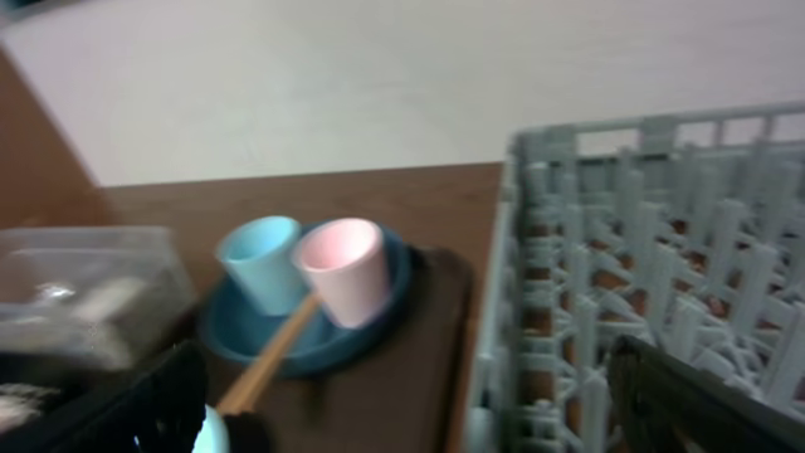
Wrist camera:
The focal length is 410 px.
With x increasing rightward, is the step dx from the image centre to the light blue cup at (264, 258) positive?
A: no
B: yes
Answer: A
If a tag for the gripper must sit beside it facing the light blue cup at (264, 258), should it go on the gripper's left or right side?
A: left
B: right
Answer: A
